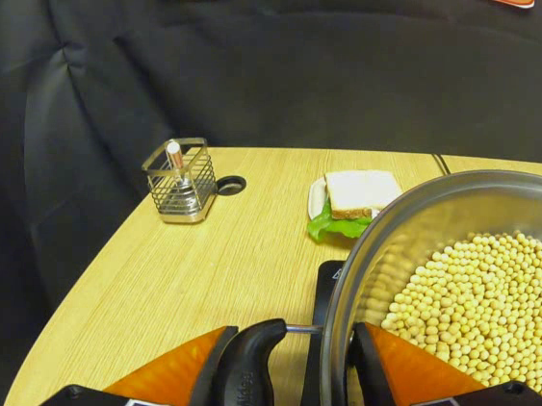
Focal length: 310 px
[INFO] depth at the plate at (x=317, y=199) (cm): 43.3
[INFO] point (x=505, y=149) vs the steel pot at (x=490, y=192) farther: point (x=505, y=149)
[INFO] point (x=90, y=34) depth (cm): 46.9
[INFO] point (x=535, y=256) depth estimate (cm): 16.8
